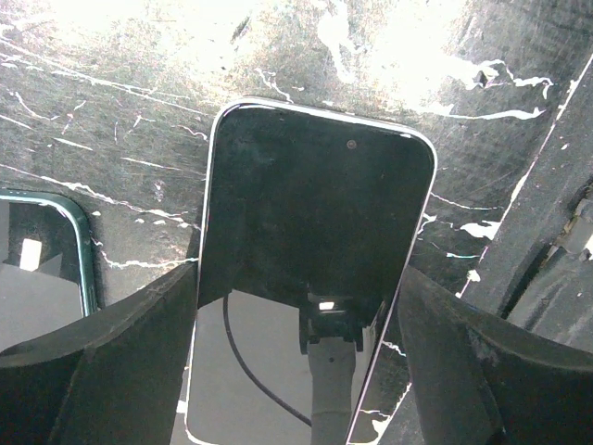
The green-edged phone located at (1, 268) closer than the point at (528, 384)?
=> no
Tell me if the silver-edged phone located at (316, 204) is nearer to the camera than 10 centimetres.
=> no
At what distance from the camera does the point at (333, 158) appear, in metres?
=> I'd say 0.13 metres.
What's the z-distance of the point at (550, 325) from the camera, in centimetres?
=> I'd say 16 centimetres.
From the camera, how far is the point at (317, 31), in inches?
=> Somewhere near 5 inches.
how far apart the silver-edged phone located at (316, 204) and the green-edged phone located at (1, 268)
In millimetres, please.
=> About 119 millimetres.
